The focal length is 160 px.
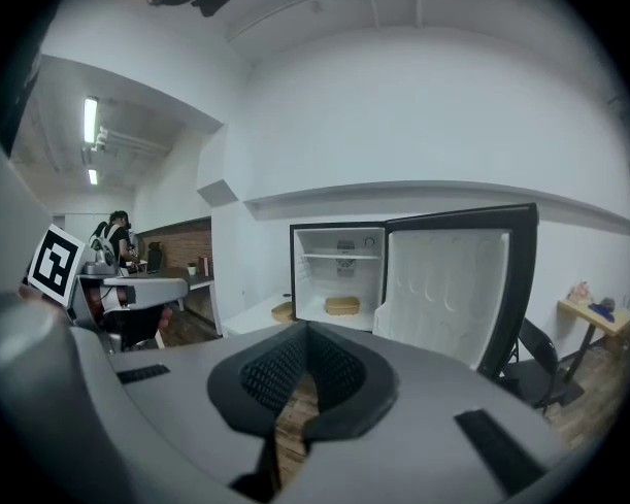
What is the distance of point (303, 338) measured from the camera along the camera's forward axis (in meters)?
0.095

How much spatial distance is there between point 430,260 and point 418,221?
0.099 metres

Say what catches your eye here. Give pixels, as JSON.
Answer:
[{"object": "dark label", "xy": [345, 262]}]

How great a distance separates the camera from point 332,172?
83.7cm

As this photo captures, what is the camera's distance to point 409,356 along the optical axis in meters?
0.058

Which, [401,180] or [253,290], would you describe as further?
[253,290]

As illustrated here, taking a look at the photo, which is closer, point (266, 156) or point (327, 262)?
point (327, 262)

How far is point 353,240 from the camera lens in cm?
78.6

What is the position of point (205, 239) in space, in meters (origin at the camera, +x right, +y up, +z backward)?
(-1.323, 0.144, -1.652)

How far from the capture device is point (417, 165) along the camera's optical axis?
0.666 m

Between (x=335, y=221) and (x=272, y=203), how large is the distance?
541 mm

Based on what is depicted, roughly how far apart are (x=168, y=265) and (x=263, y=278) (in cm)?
248.6

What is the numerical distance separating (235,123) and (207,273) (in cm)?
157.5

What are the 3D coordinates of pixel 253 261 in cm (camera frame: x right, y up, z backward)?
(-51.8, -7.9, -125.2)

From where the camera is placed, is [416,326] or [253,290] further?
[253,290]

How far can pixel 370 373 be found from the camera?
0.167ft

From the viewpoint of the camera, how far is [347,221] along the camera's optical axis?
982 millimetres

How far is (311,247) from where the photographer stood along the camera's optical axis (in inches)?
32.89
